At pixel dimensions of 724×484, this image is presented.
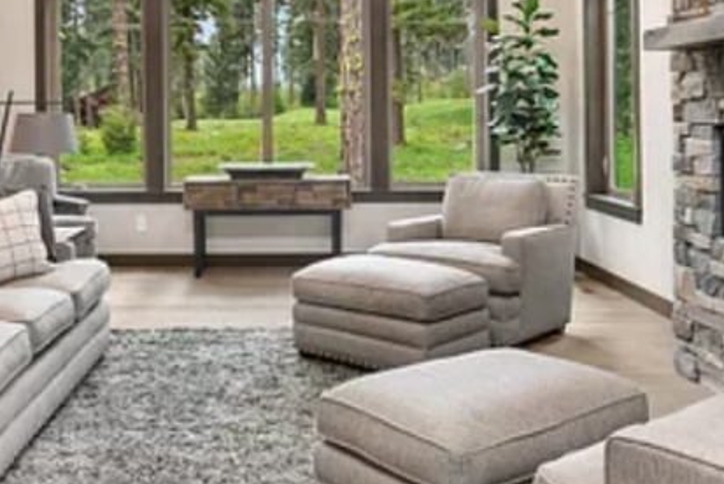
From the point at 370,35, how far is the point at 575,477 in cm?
598

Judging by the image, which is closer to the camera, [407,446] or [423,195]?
[407,446]

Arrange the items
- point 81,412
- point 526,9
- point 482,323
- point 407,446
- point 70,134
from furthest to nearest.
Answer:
point 526,9
point 70,134
point 482,323
point 81,412
point 407,446

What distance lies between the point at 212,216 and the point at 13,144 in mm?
2252

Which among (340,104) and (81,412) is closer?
(81,412)

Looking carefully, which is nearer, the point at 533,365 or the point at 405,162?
the point at 533,365

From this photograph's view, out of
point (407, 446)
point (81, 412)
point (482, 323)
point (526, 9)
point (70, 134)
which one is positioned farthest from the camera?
point (526, 9)

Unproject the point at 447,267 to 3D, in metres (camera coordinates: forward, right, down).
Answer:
(4.96, 0.43, 0.12)

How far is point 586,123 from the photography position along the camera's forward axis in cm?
732

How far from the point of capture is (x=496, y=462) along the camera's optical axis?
2443 mm

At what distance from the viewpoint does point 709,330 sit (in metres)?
4.37

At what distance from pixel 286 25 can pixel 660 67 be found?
3.20m

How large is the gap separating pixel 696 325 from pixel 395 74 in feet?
13.0

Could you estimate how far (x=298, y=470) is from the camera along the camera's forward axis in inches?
134

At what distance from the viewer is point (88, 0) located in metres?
7.69

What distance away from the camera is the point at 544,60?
6999mm

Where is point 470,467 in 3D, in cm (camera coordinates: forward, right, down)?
(241, 26, 53)

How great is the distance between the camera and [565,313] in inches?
212

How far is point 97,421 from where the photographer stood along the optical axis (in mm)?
3929

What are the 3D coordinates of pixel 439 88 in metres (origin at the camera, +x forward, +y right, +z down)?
(7.85, 0.63, -1.26)

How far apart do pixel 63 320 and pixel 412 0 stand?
465 cm

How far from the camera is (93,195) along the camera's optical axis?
25.3 feet

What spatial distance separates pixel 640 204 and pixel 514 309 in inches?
63.2
